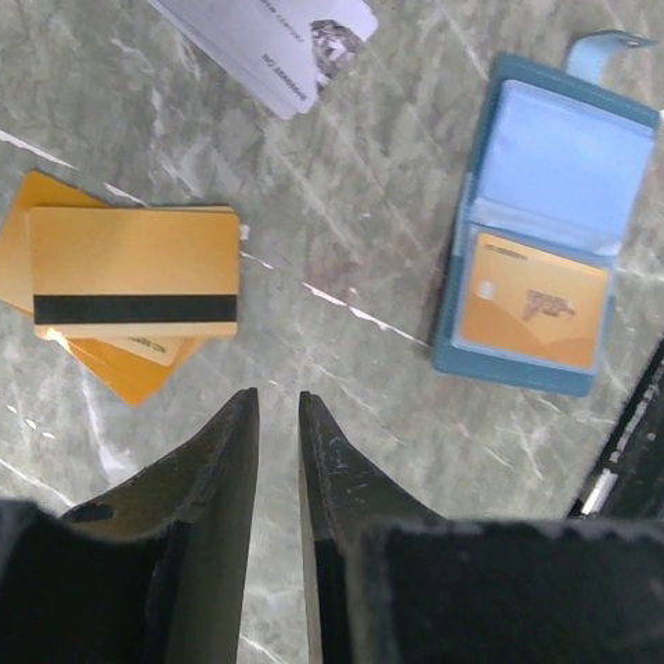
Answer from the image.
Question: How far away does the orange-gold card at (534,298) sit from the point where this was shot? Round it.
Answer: about 31 cm

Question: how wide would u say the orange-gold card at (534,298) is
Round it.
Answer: about 5 cm

